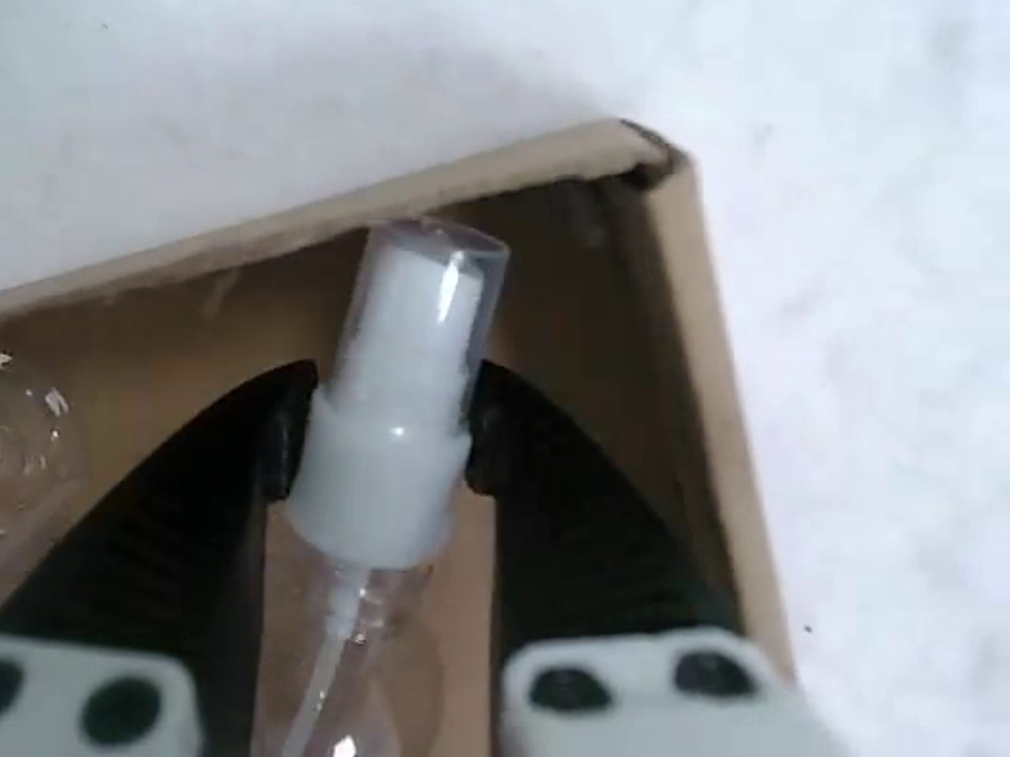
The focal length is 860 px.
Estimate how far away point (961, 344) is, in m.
0.136
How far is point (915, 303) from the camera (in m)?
0.136
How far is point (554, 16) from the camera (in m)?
0.133
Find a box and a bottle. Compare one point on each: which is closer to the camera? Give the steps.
Box: at (612, 324), depth ≈ 14.3 cm
Bottle: at (386, 435), depth ≈ 12.3 cm
Comparison: 12.3 < 14.3
Closer: bottle
